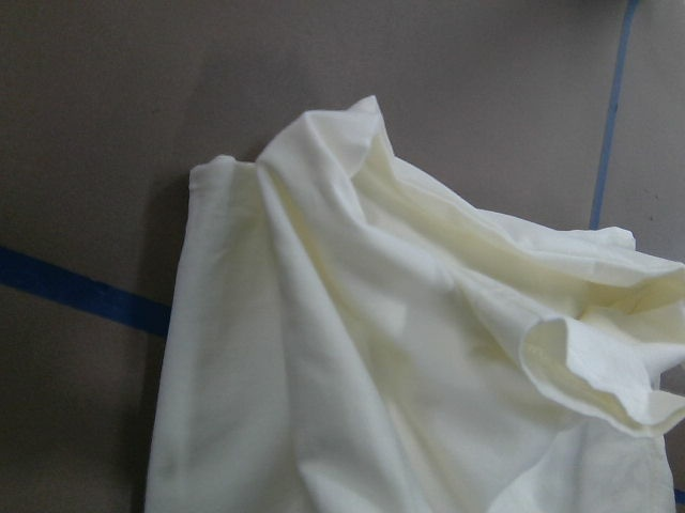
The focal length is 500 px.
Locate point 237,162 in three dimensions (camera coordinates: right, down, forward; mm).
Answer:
(-37, -34, 175)

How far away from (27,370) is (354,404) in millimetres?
97

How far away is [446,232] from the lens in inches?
9.00

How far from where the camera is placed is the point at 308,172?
6.50 inches

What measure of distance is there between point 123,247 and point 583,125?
0.948 ft

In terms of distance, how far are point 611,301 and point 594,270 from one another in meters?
0.03

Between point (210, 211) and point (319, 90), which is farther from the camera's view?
point (319, 90)

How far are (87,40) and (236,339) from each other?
10.7 cm

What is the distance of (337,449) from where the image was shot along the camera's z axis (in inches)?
6.30

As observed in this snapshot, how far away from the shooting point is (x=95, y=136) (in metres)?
0.16

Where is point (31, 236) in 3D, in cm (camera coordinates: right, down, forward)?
(-9.0, -0.7, 14.4)

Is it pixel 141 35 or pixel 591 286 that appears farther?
pixel 591 286

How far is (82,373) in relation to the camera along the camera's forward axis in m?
0.15

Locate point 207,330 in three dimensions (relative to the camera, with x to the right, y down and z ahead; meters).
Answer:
(-0.046, 0.024, 0.168)

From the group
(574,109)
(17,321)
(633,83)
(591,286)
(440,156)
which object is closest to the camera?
(17,321)

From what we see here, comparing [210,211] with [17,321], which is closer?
[17,321]

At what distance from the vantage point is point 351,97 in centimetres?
21.4

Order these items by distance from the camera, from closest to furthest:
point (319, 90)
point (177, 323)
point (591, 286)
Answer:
point (177, 323)
point (319, 90)
point (591, 286)

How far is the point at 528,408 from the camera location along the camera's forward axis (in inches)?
7.70

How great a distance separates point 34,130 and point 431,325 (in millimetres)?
145

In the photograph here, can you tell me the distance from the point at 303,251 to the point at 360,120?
0.05m

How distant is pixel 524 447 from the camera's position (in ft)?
0.64

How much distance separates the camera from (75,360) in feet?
0.49
